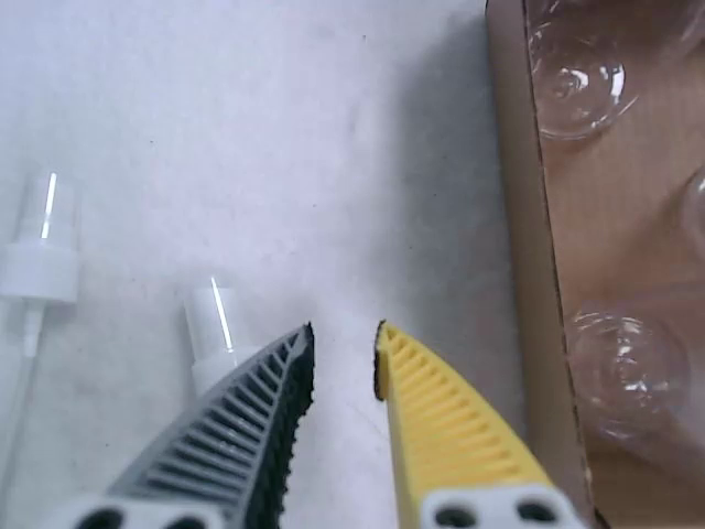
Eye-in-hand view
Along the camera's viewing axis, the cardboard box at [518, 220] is 0.15 meters out.
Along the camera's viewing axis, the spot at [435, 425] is 0.10 meters out.
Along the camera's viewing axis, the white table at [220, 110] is 0.18 meters out.
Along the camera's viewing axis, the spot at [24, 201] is 0.18 meters out.
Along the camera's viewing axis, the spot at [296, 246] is 0.17 meters out.
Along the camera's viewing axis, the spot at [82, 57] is 0.19 meters out.
